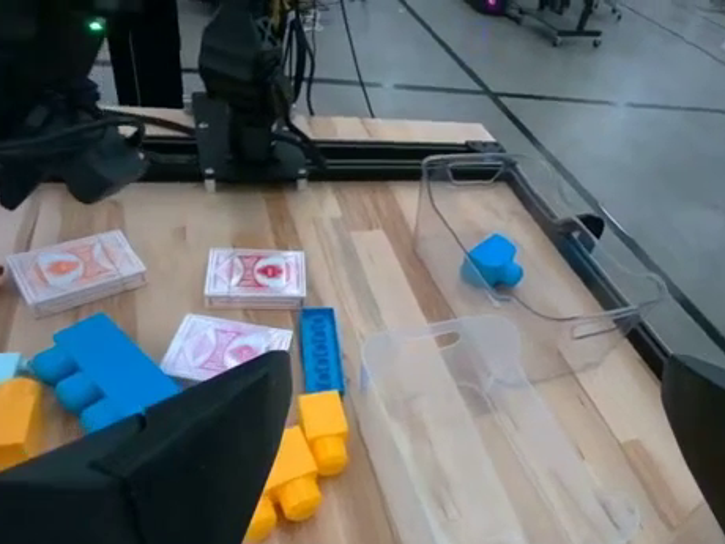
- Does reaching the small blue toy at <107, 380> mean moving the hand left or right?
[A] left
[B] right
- A
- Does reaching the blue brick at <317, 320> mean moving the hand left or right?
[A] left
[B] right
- A
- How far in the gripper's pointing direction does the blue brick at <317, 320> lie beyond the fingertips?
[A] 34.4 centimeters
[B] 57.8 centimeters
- A
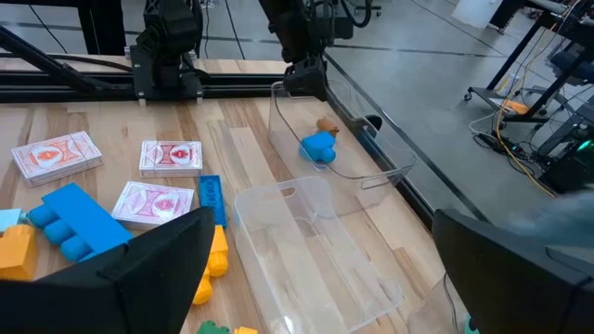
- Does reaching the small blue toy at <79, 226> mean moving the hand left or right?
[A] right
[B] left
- B
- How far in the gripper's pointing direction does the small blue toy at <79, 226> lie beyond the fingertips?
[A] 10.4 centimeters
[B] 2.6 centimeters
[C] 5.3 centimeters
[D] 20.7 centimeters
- D
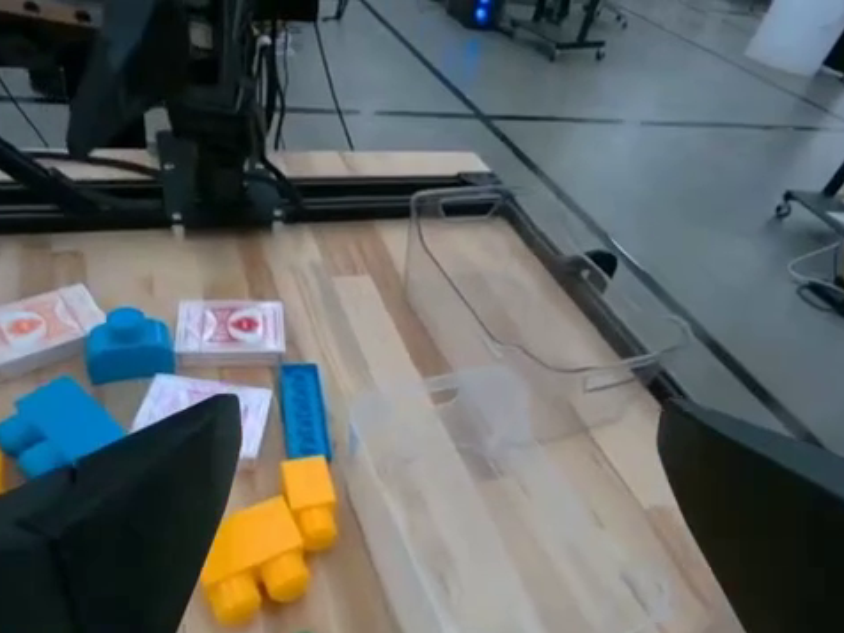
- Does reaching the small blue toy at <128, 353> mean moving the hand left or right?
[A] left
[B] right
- A
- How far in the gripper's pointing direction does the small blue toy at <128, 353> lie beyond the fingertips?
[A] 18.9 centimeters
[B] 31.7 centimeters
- B
